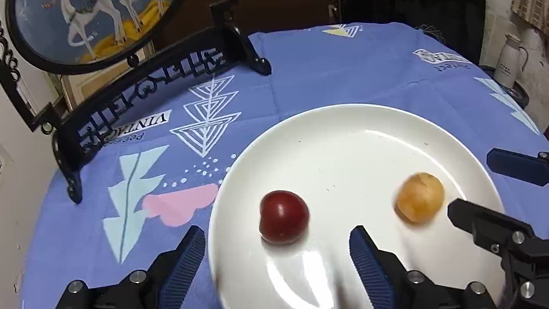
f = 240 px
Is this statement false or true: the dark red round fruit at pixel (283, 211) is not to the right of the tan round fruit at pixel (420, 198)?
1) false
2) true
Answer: 2) true
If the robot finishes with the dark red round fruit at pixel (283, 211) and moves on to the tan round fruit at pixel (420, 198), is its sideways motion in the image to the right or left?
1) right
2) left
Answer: 1) right
